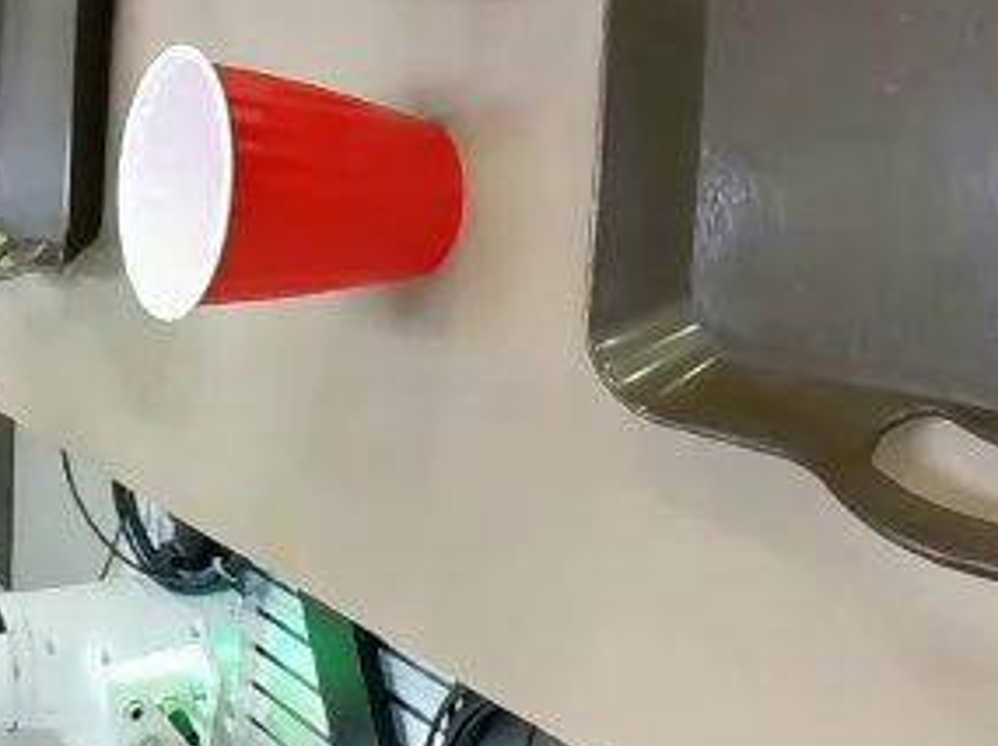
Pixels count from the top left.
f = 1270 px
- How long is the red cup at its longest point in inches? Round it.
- Approximately 5in.
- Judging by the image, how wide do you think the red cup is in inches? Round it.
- Approximately 3in.
